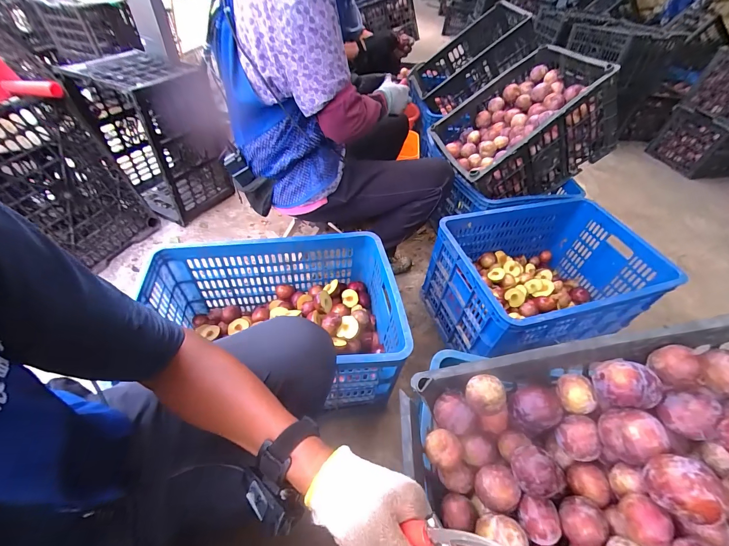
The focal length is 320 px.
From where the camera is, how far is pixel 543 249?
112.0 cm

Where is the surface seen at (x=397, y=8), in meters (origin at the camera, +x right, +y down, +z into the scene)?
(0.196, -1.563, 1.894)

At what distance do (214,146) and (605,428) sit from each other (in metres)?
1.328

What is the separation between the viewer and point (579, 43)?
1.857 m

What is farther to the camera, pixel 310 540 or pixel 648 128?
pixel 648 128

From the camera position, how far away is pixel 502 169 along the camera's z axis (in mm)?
985

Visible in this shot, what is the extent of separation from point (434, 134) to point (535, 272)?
591 mm

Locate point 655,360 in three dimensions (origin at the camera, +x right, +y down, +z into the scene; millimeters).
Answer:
(365, 109, 403)

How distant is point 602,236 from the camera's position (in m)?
0.982

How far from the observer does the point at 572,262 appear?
1084 millimetres

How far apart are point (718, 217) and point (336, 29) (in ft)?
6.392

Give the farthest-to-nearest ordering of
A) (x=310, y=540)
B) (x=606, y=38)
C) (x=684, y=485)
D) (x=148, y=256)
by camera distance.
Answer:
(x=606, y=38) → (x=148, y=256) → (x=310, y=540) → (x=684, y=485)

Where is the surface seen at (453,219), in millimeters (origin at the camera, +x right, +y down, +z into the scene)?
(251, -150, 903)

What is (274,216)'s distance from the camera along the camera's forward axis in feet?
4.209

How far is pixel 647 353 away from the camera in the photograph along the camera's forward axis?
1.386 ft

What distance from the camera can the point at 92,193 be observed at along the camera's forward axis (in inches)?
42.55

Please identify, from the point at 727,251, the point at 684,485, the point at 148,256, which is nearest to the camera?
the point at 684,485

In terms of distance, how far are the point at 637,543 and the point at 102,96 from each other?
5.589ft

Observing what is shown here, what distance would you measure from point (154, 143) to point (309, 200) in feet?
2.099

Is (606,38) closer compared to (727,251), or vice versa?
(727,251)

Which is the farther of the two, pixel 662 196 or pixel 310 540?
pixel 662 196

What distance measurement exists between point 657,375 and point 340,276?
0.687 m

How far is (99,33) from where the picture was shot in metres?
1.871
